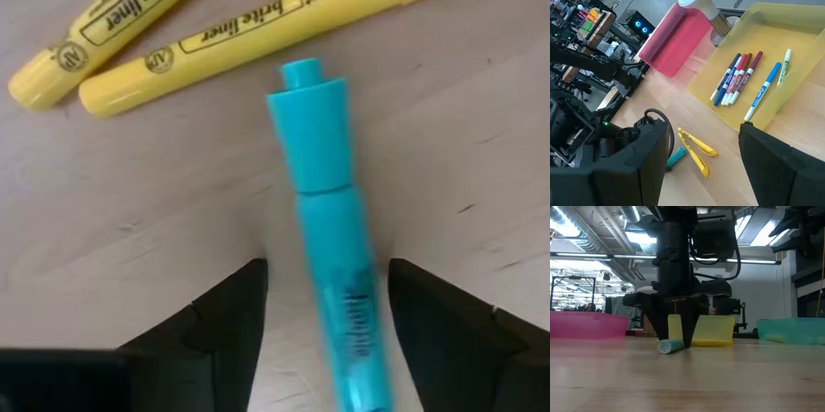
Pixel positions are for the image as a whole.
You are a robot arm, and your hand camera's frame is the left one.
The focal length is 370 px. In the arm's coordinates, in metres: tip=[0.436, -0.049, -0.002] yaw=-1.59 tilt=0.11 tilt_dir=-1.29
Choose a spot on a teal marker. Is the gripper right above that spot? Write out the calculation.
Teal marker: pixel (327, 217)
Spot straight below the gripper: (316, 274)
Error right in the picture ~ 0.001 m
Error up in the picture ~ 0.021 m
Picture right, in the arm's axes = (cos(yaw), sin(yaw)) = (cos(-1.59), sin(-1.59)) = (-0.019, -1.000)
Picture up, in the arm's axes = (-sin(yaw), cos(yaw)) = (1.000, -0.019)
Move = error right * picture right + error up * picture up = 0.001 * (-0.019, -1.000) + 0.021 * (1.000, -0.019) = (0.021, -0.001) m
Goal = tip + move = (0.436, -0.049) + (0.021, -0.001) = (0.457, -0.050) m
Length of the move = sqrt(0.021**2 + (-0.001)**2) = 0.021 m
Lined up (within 0.02 m)? 0.021 >= 0.02, so no
